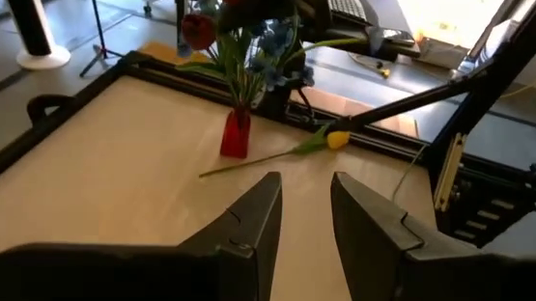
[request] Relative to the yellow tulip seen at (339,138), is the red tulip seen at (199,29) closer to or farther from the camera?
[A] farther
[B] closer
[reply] B
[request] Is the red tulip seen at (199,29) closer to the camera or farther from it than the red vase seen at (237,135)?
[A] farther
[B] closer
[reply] B
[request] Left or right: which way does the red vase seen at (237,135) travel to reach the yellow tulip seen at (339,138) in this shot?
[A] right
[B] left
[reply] A
